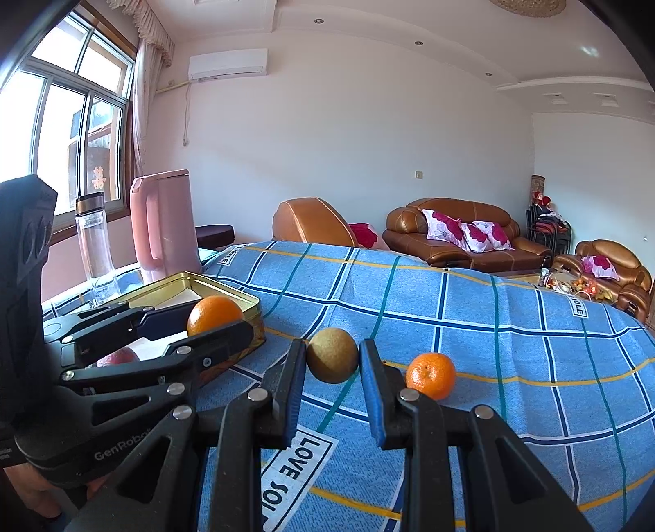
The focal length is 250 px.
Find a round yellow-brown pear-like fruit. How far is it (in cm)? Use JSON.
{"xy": [333, 354], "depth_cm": 11.2}
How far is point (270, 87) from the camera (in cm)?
190.2
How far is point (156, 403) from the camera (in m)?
0.06
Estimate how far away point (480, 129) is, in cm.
251.5
